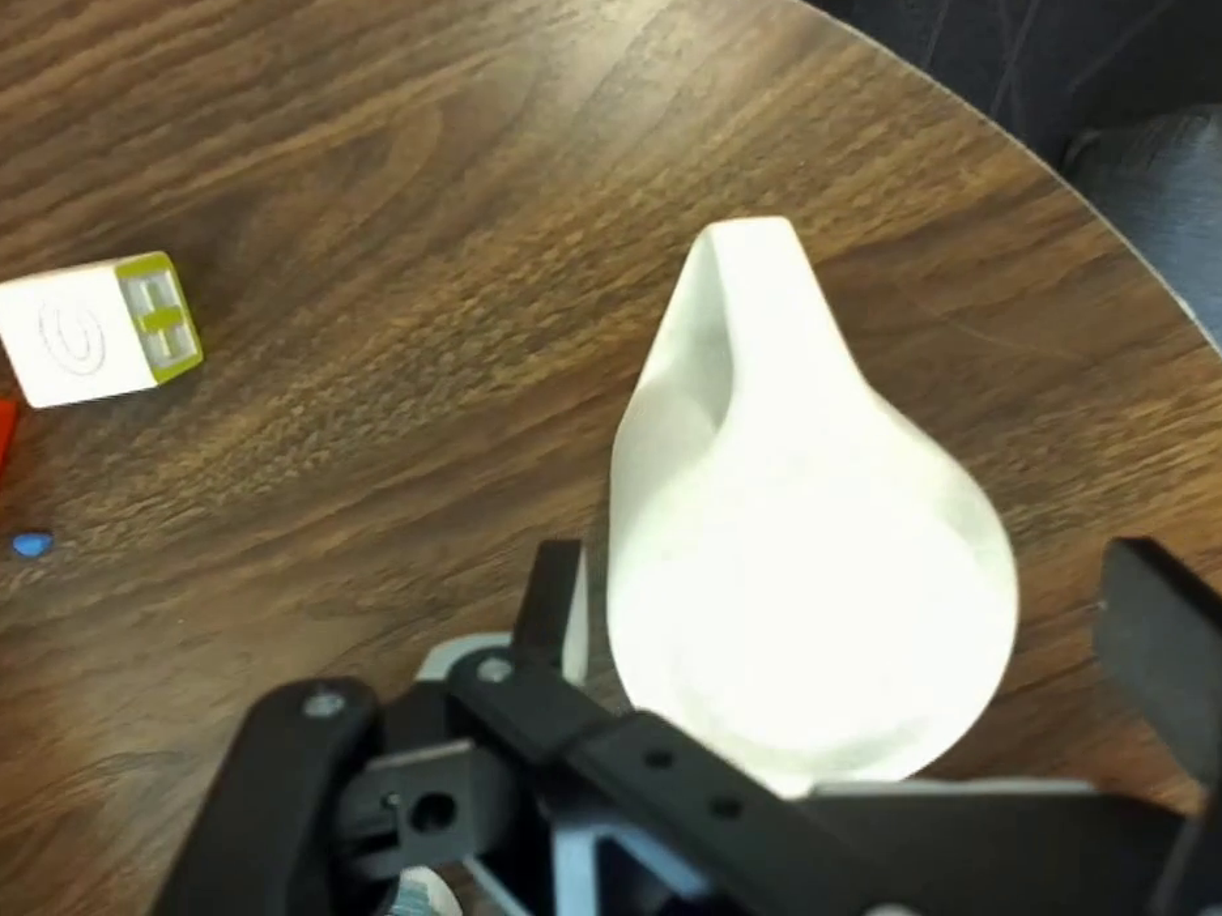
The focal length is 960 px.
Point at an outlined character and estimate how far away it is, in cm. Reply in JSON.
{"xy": [72, 339], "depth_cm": 23.0}
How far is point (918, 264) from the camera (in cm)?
26.5
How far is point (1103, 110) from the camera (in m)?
1.318
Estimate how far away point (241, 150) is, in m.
0.249
